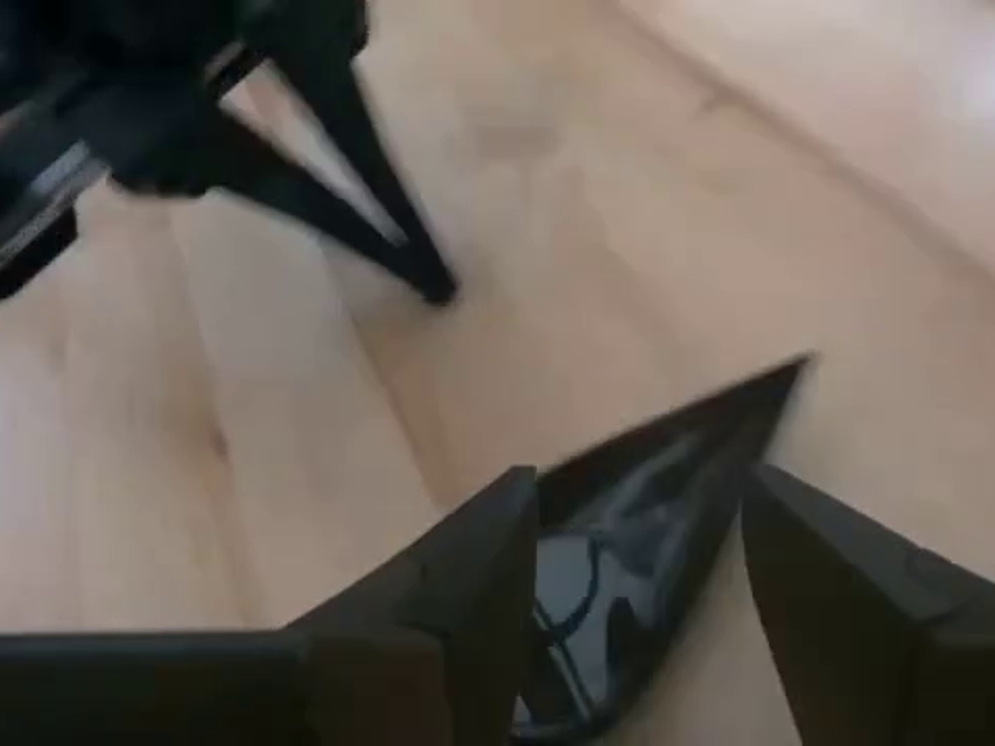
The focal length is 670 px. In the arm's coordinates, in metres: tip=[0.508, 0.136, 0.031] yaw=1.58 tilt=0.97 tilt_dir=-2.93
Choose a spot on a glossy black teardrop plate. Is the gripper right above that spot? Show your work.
Glossy black teardrop plate: at (654, 498)
Going straight down, the gripper lands at: (677, 551)
Error right in the image ≈ -0.004 m
Error up in the image ≈ 0.011 m
Image right, in the arm's axes = (cos(yaw), sin(yaw)) = (cos(1.58), sin(1.58)) = (-0.009, 1.000)
Image up, in the arm's axes = (-sin(yaw), cos(yaw)) = (-1.000, -0.009)
Move = error right · image right + error up · image up = -0.004 · (-0.009, 1.000) + 0.011 · (-1.000, -0.009) = (-0.011, -0.004) m
Target = tip + move = (0.508, 0.136) + (-0.011, -0.004) = (0.497, 0.132) m
Distance to move = √((-0.011)² + (-0.004)²) = 0.012 m
Lined up (within 0.02 m)? 0.012 < 0.02, so yes
